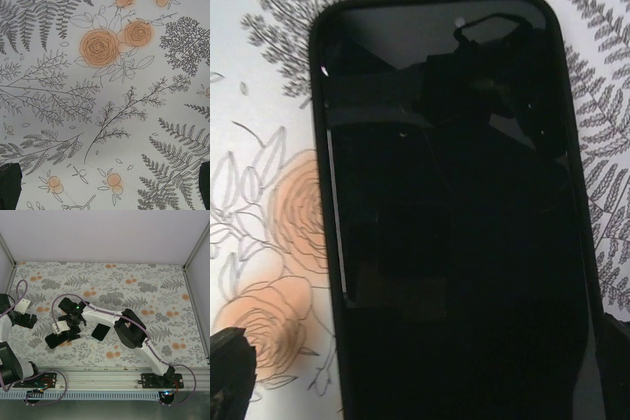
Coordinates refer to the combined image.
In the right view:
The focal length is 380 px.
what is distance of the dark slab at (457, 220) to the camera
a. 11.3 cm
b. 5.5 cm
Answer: a
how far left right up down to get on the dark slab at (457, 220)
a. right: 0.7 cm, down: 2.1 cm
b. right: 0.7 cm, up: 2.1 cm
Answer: b
